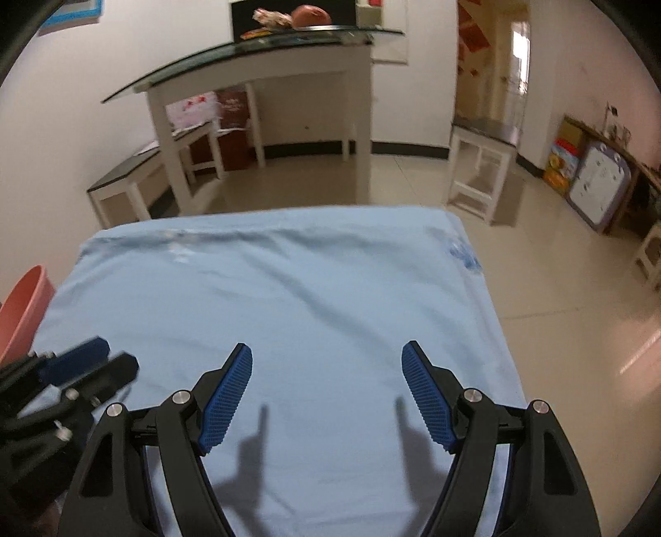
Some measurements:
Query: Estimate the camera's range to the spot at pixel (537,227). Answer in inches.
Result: I'd estimate 43.1in.
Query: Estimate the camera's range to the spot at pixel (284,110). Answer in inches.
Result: I'd estimate 58.0in.
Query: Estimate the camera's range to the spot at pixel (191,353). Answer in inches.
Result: I'd estimate 6.6in.
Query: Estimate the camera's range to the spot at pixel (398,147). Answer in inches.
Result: I'd estimate 65.3in.
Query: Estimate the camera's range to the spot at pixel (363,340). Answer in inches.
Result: I'd estimate 6.6in.
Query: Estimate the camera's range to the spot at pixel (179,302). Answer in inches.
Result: I'd estimate 7.9in.
